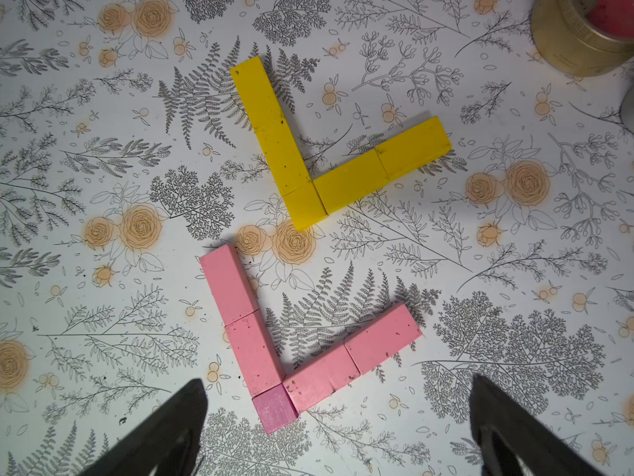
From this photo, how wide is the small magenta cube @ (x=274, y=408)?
3.0 centimetres
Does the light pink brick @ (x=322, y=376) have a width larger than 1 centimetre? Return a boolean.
true
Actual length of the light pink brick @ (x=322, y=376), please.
6.0 centimetres
